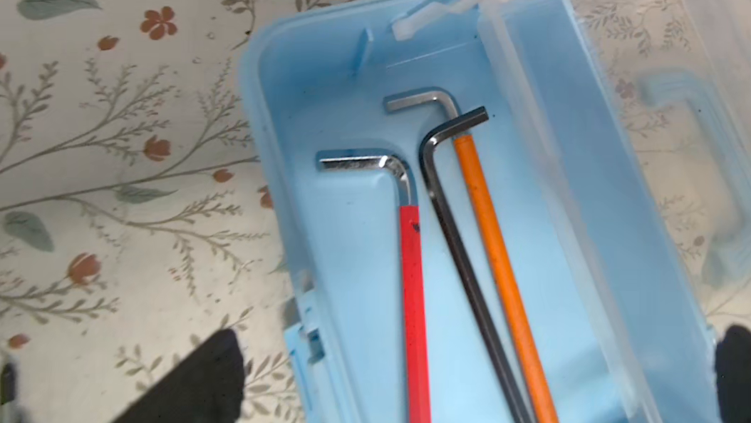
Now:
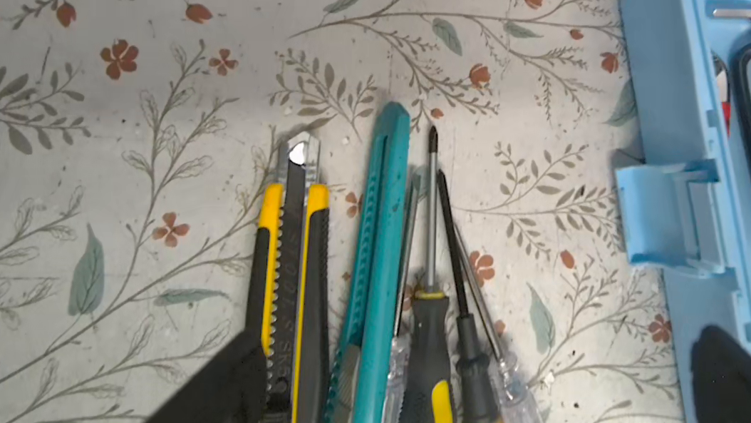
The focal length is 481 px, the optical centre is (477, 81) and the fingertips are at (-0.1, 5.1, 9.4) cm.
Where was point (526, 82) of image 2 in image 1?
[155, 256]
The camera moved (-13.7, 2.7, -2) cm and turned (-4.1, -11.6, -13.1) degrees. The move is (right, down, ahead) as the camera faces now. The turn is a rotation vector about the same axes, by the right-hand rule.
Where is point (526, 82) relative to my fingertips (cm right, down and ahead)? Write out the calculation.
Same point in image 1: (155, 256)
Lens distortion: small
With the camera's turn undone = (155, 256) rotated by (4.1, 11.6, 13.1) degrees = (261, 145)
Parallax in x = 261 - 526 = -265 px
Pixels from centre = 261 - 477 = -216 px
Depth = (focal length * move right - pixels from centre * move ahead) / parallax = (481 * (-13.7) - (-216) * (-2)) / (-265) = (-6589.7 - 432) / (-265) = -7021.7 / (-265) = 26.5 cm
Right of the camera = (x - centre x) * depth / focal length = (526 - 477) * 26.5 / 481 = 2.7 cm
Down from the camera = (y - centre y) * depth / focal length = (82 - 81) * 26.5 / 481 = 0.1 cm
Offset = (right, down, depth) - fingertips = (2.7, 0.1, 26.5) - (-0.1, 5.1, 9.4) = (2.8, -5.0, 17.1) cm
Between the fingers? no
